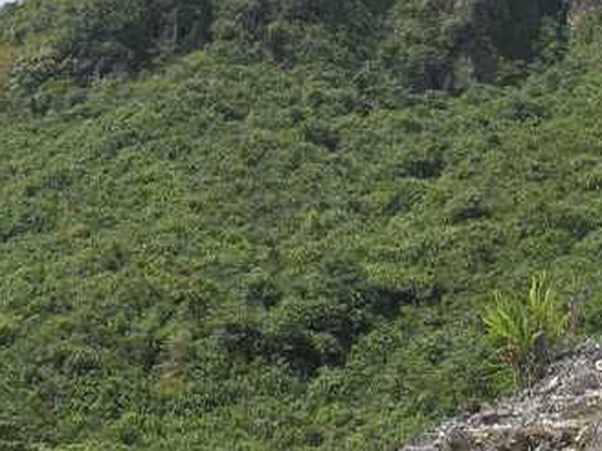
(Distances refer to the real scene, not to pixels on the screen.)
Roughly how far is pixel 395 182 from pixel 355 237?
200 inches

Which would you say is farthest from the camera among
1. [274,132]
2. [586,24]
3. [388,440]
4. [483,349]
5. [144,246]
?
[586,24]

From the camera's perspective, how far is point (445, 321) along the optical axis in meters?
26.7

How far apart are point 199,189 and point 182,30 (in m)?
12.3

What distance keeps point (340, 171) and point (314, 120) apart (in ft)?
12.9

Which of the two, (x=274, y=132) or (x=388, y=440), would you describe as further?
(x=274, y=132)

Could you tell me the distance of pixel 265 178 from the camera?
37.6 metres

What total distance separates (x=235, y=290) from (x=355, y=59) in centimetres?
2043

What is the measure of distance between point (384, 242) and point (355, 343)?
5869mm

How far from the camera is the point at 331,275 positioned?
29.0 meters

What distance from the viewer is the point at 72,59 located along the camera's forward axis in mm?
45118

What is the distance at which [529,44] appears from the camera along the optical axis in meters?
49.6

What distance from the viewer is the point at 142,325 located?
1095 inches

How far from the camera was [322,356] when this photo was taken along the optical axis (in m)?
26.5

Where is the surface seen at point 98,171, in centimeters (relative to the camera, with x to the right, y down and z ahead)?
(-694, -190, 3794)

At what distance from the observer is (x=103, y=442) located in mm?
20182

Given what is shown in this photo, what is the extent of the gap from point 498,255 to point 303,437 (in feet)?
37.5

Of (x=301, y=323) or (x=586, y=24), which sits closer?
(x=301, y=323)

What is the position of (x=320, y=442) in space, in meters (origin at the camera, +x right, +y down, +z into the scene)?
(0.39, 4.16, 20.22)

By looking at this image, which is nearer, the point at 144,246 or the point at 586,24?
the point at 144,246

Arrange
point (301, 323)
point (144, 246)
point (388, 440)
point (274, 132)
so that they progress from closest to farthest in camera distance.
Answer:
point (388, 440)
point (301, 323)
point (144, 246)
point (274, 132)

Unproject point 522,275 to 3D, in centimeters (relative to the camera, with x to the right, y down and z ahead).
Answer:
(596, 137, 2772)

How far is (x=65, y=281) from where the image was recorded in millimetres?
31012
